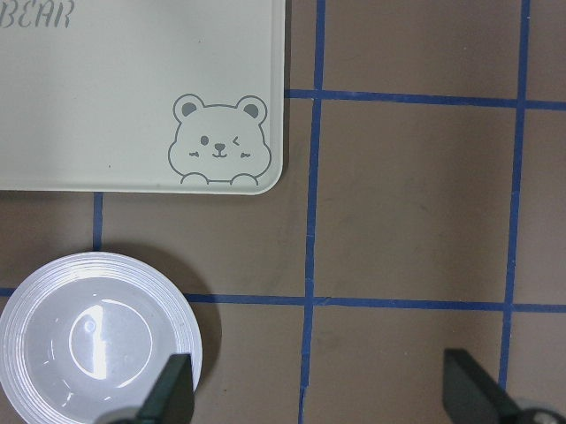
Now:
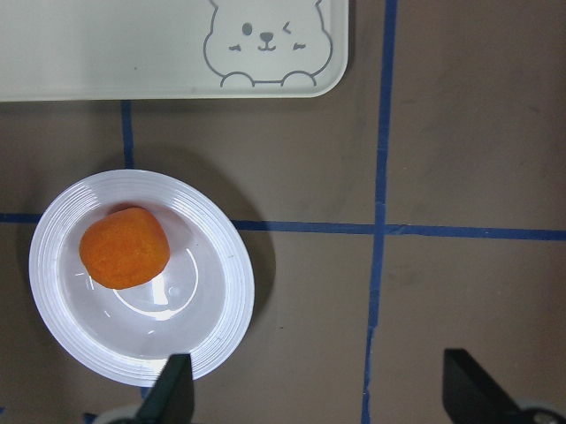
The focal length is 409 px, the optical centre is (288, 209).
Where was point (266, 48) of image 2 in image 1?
[219, 155]
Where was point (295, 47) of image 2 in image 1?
[242, 155]
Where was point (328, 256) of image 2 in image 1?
[267, 325]
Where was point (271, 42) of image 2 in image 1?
[223, 151]
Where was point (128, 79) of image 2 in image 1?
[102, 175]
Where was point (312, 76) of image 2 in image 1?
[255, 178]
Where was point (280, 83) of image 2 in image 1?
[230, 182]
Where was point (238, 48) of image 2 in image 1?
[196, 154]
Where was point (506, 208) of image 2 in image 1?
[407, 283]
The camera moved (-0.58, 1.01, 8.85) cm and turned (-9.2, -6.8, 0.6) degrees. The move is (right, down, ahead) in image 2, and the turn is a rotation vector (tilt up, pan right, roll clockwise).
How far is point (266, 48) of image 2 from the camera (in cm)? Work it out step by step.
Same point in image 1: (219, 155)
Lens distortion: small
Without the rotation = (219, 155) rotated by (9.2, 6.8, -0.6) degrees = (266, 88)
Parallax in y = 88 - 48 = 40 px
Pixels from centre = 88 - 209 = -121 px
Depth = (focal length × move down - pixels from centre × move ahead) / parallax = (409 × 1.01 - (-121) × 8.85) / 40 = (413.09 - (-1070.85)) / 40 = 1483.94 / 40 = 37.1 cm
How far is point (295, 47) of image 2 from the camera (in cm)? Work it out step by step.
Same point in image 1: (242, 155)
Lens distortion: small
Without the rotation = (242, 155) rotated by (9.2, 6.8, -0.6) degrees = (289, 87)
Parallax in y = 87 - 47 = 40 px
Pixels from centre = 87 - 209 = -122 px
Depth = (focal length × move down - pixels from centre × move ahead) / parallax = (409 × 1.01 - (-122) × 8.85) / 40 = (413.09 - (-1079.7)) / 40 = 1492.79 / 40 = 37.3 cm
